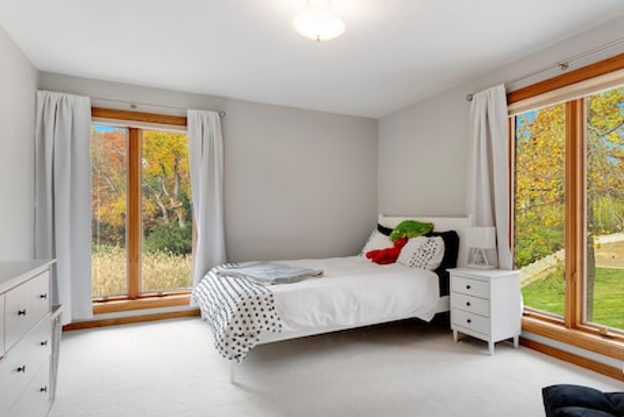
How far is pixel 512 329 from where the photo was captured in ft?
9.98

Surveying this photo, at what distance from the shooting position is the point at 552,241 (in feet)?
9.98

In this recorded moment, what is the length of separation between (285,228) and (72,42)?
105 inches

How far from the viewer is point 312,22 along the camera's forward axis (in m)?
2.50

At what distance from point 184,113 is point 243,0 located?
2.15 metres

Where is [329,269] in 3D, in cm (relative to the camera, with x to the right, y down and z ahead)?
(18, 59, 370)

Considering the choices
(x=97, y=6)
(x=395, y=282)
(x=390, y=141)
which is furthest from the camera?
(x=390, y=141)

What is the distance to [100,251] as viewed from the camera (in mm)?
4183

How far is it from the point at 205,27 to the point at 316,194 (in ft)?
8.27

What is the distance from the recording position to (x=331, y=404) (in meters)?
2.27

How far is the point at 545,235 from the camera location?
310cm

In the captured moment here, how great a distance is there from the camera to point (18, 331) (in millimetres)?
1642

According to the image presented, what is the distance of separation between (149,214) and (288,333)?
239cm

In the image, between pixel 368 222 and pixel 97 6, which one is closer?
pixel 97 6

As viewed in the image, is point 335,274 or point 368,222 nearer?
point 335,274

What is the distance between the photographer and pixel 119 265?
426 centimetres

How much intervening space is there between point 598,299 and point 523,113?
1.69 meters

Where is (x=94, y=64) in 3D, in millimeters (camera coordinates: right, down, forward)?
(-1918, -1277, 3679)

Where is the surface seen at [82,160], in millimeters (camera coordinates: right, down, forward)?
(-2199, -460, 3970)

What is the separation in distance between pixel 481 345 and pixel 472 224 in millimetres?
1101

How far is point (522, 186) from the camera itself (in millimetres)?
3325

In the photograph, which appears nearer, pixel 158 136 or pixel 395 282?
pixel 395 282

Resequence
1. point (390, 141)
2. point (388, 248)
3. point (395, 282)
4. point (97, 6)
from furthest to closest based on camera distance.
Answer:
point (390, 141) → point (388, 248) → point (395, 282) → point (97, 6)
